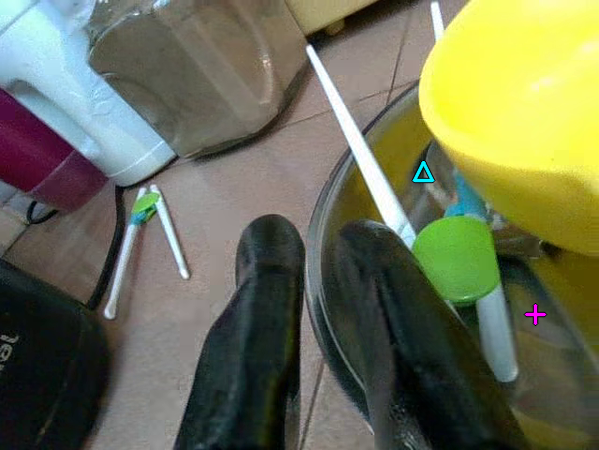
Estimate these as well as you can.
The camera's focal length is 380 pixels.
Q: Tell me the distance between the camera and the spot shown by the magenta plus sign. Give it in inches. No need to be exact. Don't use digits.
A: Four inches.
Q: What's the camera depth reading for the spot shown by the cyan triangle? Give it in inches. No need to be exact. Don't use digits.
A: Six inches.
